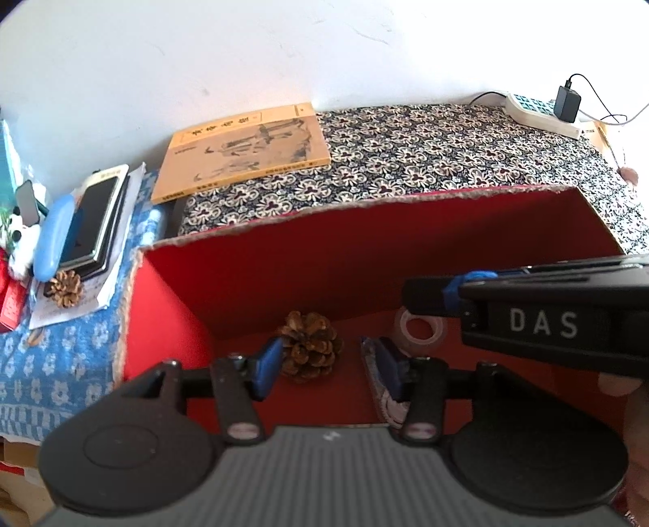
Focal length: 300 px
range to the point at column 167, row 106 (inches)	15.3
depth to the point at column 239, row 113 (inches)	17.3
range to the point at column 241, row 410 (inches)	2.7
